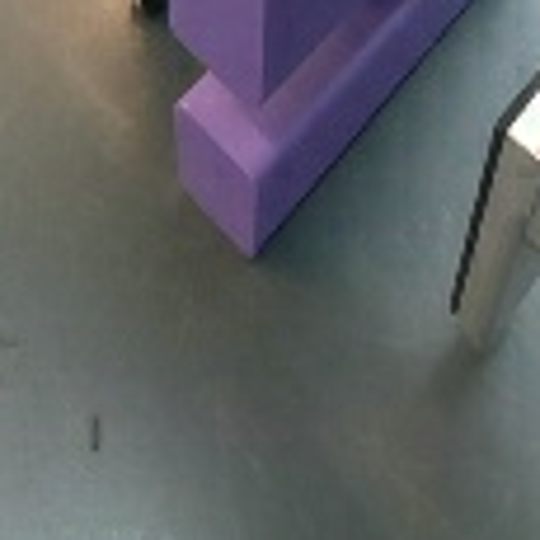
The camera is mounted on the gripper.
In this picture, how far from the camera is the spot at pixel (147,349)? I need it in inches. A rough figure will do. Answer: 5in.
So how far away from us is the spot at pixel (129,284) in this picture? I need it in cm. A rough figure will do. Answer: 14cm.
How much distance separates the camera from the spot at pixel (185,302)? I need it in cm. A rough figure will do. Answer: 14cm.
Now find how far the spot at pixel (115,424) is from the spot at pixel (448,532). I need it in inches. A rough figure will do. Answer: 2in.
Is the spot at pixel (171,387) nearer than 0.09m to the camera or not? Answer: No.
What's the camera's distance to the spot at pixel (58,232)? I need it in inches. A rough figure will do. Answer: 6in.
